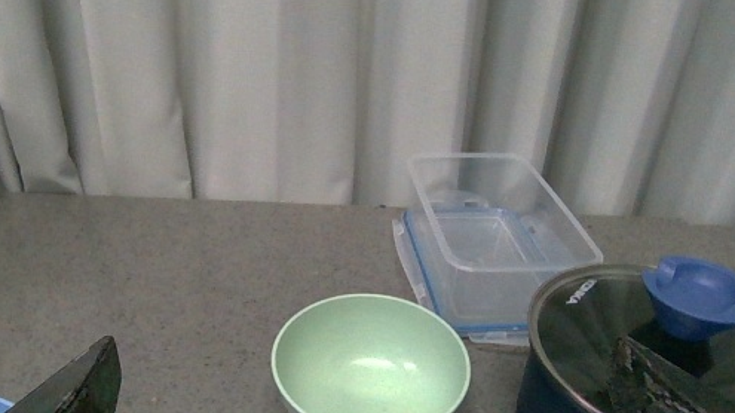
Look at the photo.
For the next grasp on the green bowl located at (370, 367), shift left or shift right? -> right
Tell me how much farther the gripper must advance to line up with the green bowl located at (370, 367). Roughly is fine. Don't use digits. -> twenty-six centimetres
